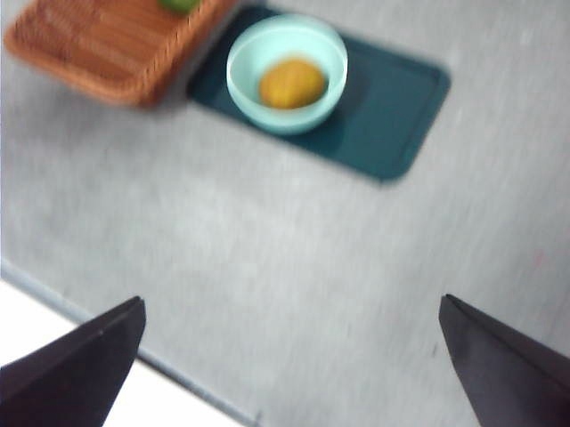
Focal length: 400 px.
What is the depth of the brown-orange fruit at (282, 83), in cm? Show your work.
Real size ≈ 6.7 cm
Edges: (259, 83), (325, 83)
Size in pixels = 325 - 259 = 66 px
Depth = focal length · real size / size in pixels = 400 · 6.7 / 66 = 40.6 cm
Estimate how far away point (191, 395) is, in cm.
35.4
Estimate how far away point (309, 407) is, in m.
0.343
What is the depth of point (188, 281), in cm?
38.9
